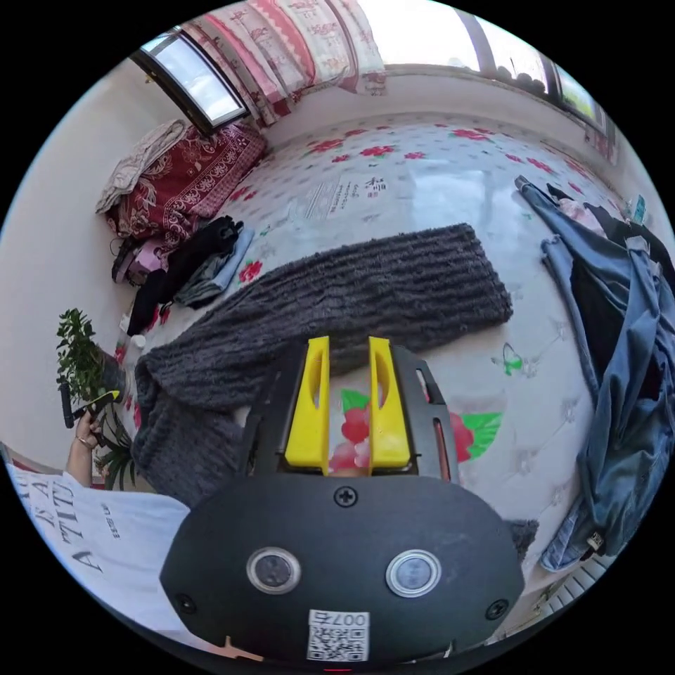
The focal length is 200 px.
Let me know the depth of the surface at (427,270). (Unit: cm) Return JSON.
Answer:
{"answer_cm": 29.1}
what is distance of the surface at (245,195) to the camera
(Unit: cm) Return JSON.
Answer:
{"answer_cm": 75.0}
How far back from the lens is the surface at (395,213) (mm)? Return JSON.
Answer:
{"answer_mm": 395}
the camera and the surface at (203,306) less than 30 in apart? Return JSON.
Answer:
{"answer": true}
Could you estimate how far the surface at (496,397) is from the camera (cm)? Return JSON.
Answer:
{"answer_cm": 22.3}
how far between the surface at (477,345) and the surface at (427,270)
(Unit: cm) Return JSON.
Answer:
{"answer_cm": 14.3}
